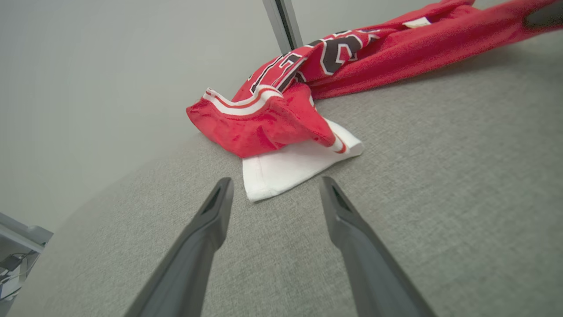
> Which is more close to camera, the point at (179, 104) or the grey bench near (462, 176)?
The grey bench near (462, 176).
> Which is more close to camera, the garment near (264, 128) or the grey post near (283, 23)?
The garment.
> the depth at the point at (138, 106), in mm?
554 mm.
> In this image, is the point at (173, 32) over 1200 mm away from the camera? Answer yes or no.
No.
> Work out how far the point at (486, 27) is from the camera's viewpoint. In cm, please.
15.2 cm.
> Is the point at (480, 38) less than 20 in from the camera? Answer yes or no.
Yes.
